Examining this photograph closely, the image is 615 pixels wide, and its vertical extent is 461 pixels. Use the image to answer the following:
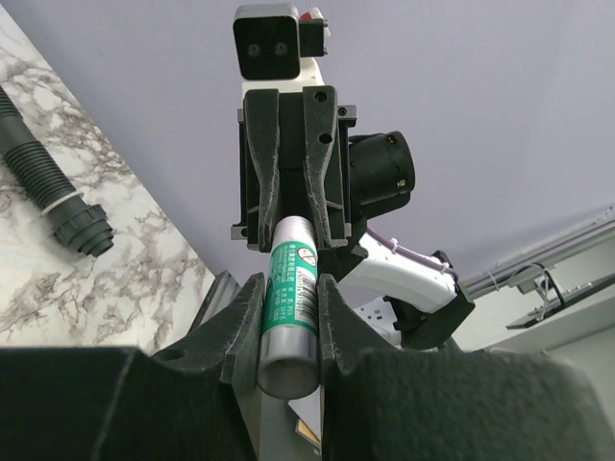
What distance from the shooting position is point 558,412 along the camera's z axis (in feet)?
0.100

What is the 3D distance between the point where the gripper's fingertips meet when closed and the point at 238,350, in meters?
0.073

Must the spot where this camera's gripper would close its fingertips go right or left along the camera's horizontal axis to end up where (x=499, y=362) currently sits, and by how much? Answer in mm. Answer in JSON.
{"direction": "right", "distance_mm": 23}

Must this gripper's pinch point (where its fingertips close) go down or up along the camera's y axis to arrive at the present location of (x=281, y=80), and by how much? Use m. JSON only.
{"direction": "up", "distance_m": 0.127}

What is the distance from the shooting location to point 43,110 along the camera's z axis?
23.22 inches

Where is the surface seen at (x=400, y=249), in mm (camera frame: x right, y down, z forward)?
(107, 17, 451)

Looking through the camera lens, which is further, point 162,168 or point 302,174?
point 162,168

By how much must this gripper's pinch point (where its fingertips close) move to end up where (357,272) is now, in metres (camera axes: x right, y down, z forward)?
(0.058, 0.022, 0.264)

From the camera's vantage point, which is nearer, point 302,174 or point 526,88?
point 302,174

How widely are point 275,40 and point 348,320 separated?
0.211 metres

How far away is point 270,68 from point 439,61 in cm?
50.4

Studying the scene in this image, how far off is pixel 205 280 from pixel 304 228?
65.2cm

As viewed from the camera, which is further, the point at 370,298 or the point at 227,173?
the point at 370,298

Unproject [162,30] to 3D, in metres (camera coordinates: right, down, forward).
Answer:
(-0.258, -0.358, 0.651)

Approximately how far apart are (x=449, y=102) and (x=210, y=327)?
702 millimetres

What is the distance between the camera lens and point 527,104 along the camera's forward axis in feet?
2.218

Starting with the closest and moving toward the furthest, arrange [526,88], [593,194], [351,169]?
[351,169]
[526,88]
[593,194]

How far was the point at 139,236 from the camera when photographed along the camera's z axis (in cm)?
65.6

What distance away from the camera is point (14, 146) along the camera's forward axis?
0.468m

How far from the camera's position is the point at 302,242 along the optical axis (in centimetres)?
15.7

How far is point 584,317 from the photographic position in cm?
264.6

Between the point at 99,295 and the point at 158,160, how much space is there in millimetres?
326

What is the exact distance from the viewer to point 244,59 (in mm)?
252

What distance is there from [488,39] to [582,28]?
0.493 feet

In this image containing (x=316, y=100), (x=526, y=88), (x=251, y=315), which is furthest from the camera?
(x=526, y=88)

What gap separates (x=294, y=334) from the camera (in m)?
0.087

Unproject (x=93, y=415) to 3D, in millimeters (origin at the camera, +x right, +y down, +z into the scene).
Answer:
(-17, 14, 30)
